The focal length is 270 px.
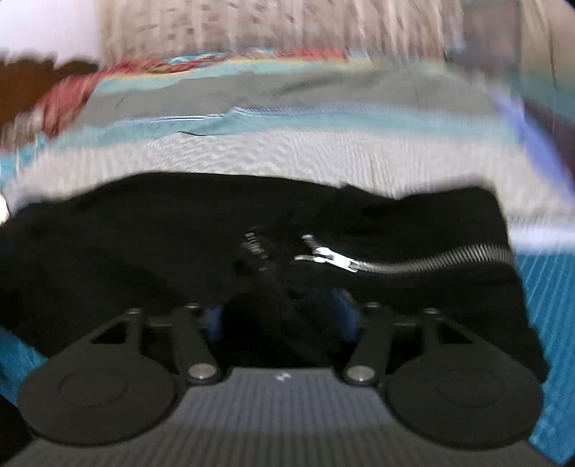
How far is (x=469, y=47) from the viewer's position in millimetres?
655

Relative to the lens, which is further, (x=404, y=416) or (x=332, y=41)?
(x=332, y=41)

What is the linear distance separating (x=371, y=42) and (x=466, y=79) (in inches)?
29.48

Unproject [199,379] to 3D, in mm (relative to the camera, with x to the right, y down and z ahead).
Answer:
(-19, 33, 52)

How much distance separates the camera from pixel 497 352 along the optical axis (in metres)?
0.05

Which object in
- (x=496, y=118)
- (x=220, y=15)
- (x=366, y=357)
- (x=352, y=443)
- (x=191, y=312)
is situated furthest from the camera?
(x=220, y=15)

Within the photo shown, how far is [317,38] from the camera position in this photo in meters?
0.97

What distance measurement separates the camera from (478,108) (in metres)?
0.35

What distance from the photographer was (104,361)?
0.167ft

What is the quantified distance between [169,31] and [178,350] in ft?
4.62

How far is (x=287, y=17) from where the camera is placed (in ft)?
2.98

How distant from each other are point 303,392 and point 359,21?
1353mm

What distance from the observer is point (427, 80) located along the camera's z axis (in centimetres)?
42.8

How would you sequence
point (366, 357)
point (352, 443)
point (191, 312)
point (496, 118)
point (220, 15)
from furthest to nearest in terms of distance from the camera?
point (220, 15), point (496, 118), point (191, 312), point (366, 357), point (352, 443)

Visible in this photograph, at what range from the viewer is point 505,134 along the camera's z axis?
29.9 centimetres

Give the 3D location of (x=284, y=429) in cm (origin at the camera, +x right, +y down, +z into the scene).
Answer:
(0.0, 3.6, 4.0)

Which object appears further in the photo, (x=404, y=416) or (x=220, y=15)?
(x=220, y=15)

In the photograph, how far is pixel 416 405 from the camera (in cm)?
4.2

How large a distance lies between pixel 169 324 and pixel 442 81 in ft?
2.02

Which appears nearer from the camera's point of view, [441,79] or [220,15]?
[441,79]

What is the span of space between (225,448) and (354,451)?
0.02m

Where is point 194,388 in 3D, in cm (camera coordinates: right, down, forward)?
(-2.0, 3.3, 4.9)

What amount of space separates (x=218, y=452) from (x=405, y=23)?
142.0cm
